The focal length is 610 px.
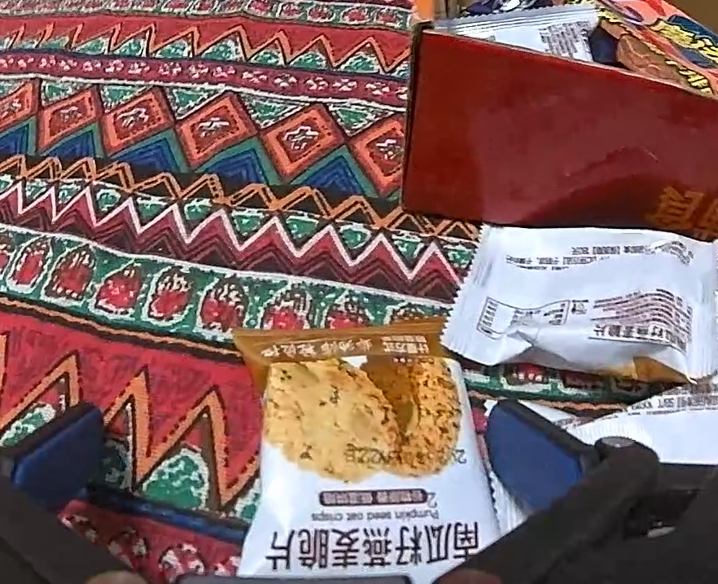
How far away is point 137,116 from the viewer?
0.239m

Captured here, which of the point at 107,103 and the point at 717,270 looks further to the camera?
the point at 107,103

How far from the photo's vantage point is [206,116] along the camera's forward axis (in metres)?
0.239

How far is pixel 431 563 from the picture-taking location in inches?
4.91

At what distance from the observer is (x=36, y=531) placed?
6.7 cm

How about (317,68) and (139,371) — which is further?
(317,68)

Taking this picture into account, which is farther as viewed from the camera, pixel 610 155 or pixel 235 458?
pixel 610 155

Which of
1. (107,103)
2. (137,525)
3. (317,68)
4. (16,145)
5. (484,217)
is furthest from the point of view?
(317,68)

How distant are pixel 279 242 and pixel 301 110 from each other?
7.7 cm

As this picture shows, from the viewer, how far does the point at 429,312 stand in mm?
183

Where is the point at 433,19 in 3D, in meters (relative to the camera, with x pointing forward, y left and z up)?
(0.160, -0.022, 0.077)

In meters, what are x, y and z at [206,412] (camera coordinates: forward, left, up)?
(0.156, 0.040, -0.032)

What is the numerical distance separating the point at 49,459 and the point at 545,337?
0.127 meters

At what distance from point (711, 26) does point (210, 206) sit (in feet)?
1.146

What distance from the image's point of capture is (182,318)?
0.175 m

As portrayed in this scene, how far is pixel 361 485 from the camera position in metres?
0.133

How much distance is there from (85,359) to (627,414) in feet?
0.502

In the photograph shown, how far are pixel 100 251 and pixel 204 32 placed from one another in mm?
159

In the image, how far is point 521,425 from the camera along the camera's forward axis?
130 millimetres

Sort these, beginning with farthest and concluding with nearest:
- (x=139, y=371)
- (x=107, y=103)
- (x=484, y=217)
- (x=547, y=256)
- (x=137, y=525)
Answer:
1. (x=107, y=103)
2. (x=484, y=217)
3. (x=547, y=256)
4. (x=139, y=371)
5. (x=137, y=525)

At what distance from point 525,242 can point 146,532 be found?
139mm

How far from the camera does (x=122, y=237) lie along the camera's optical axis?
19.3 centimetres

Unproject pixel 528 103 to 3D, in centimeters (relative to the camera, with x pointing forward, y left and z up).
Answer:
(16.7, -5.0, 5.4)
